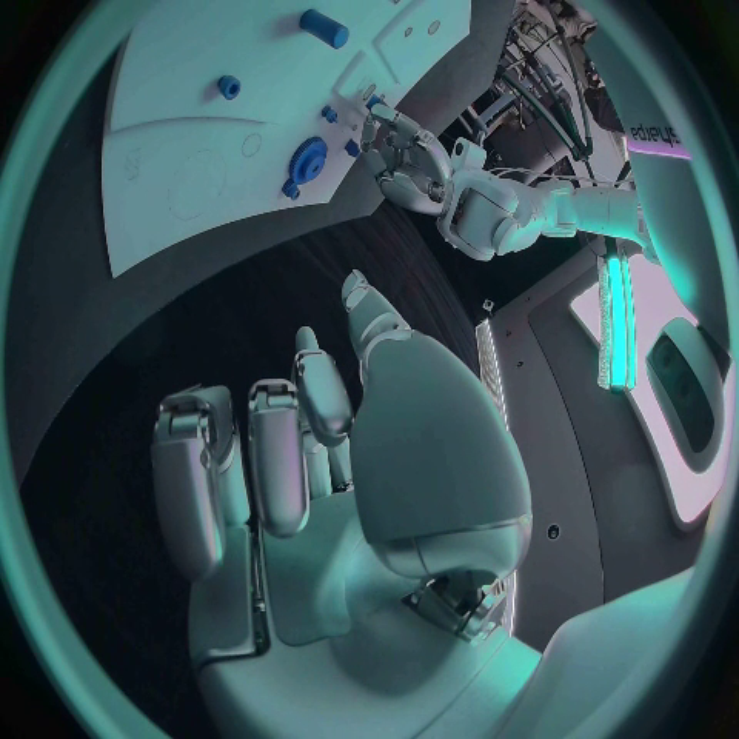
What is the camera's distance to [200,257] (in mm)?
204

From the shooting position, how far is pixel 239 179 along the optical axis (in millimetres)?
164

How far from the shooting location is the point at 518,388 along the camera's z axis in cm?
154.8

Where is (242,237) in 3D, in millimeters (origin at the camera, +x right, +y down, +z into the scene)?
(-180, -157, 255)

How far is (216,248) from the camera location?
22.1cm

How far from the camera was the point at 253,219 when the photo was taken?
0.25m

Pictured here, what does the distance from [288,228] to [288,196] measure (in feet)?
0.39

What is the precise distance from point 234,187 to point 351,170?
280 mm

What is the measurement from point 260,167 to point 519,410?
1.93m

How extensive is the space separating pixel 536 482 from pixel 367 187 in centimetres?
159.3

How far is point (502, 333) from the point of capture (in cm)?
212.6

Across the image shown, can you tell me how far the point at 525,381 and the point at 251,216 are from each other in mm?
2075

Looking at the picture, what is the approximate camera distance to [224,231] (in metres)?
0.21

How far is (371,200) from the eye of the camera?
61.8cm

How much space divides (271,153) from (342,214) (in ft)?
1.29

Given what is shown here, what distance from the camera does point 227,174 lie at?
0.14 m

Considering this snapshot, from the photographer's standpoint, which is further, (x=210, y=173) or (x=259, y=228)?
(x=259, y=228)

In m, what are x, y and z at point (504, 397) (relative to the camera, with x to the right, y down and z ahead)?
(1.274, 0.210, 1.620)

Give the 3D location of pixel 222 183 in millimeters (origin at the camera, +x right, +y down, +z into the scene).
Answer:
(-143, -150, 149)
